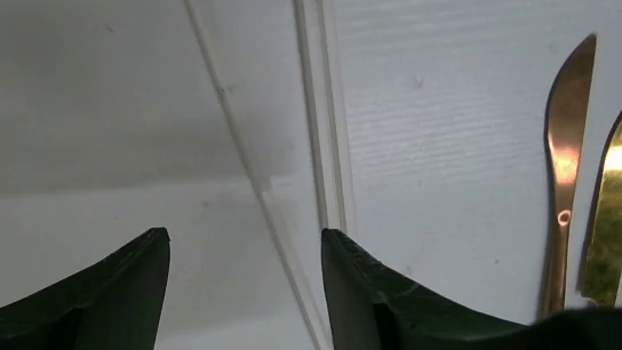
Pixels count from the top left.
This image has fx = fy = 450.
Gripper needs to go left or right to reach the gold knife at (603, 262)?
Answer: With respect to the fingers, the gold knife at (603, 262) is located on the right.
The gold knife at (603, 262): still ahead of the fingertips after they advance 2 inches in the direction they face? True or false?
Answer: false
